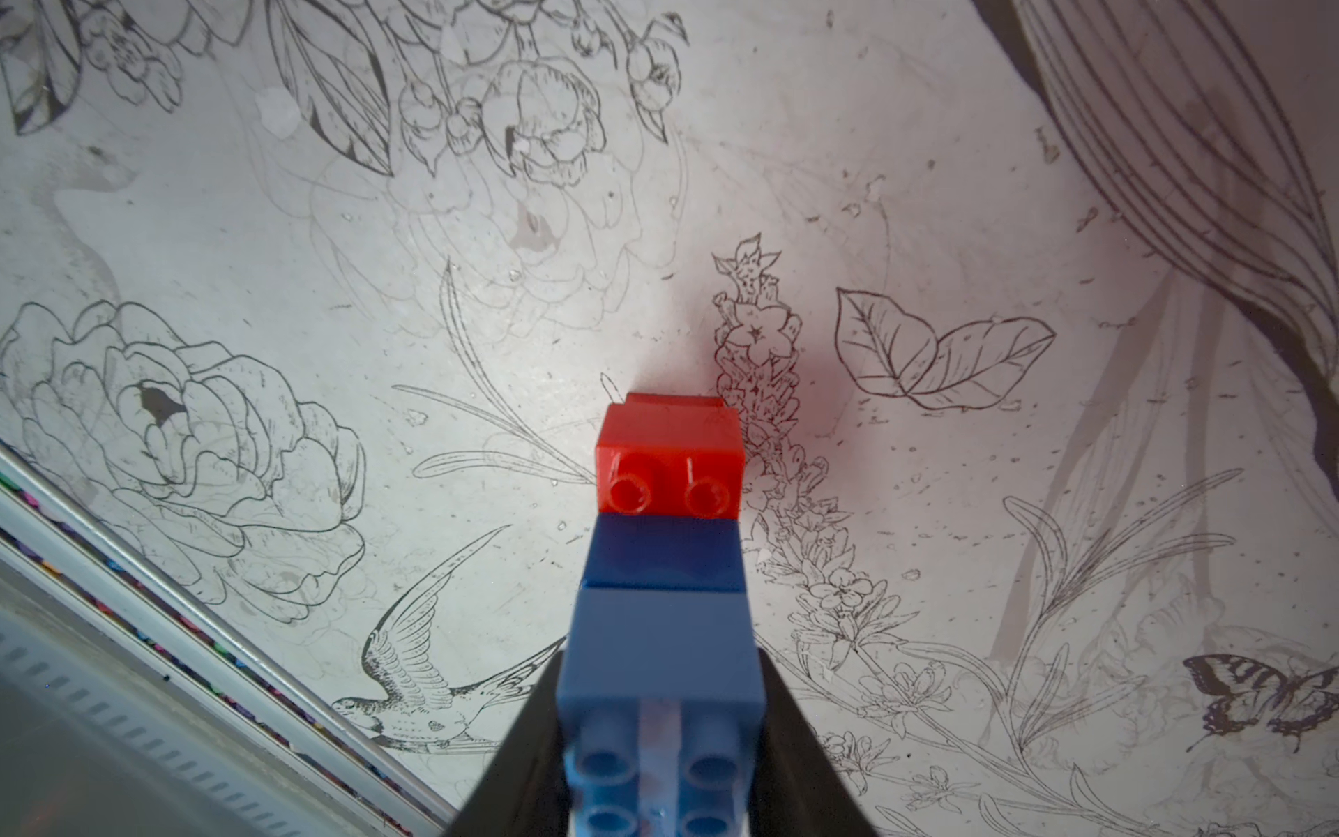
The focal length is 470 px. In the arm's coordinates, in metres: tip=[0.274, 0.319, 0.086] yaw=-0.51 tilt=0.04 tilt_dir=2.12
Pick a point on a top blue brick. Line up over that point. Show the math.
Top blue brick: pixel (662, 651)
Where the gripper would land: (661, 679)
Offset right in the picture ~ 0.000 m
Offset up in the picture ~ 0.018 m
Picture right, in the arm's axes = (cos(yaw), sin(yaw)) = (cos(-0.51), sin(-0.51)) = (0.873, -0.488)
Picture up, in the arm's axes = (-sin(yaw), cos(yaw)) = (0.488, 0.873)
Move = offset right * picture right + offset up * picture up = 0.000 * (0.873, -0.488) + 0.018 * (0.488, 0.873) = (0.009, 0.016) m
New position = tip + move = (0.274, 0.319) + (0.009, 0.016) = (0.283, 0.335) m
Distance to move = sqrt(0.009**2 + 0.016**2) = 0.018 m
Lined up to begin with (within 0.02 m)? 0.018 < 0.02, so yes
